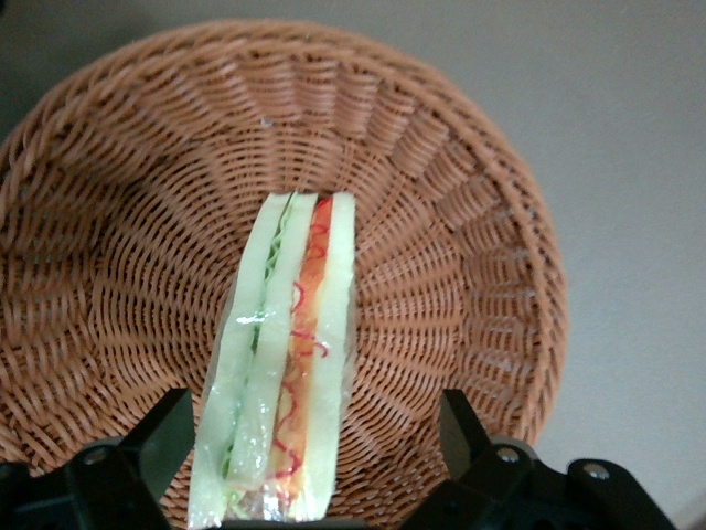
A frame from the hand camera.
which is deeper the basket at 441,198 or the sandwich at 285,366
The basket.
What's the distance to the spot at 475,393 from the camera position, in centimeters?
24.7 centimeters.
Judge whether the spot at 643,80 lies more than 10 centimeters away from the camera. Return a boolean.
True
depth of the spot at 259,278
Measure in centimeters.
18.9 centimeters.
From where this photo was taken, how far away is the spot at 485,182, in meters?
0.206 meters.
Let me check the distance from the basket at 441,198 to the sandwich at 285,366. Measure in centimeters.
12.8 centimeters.
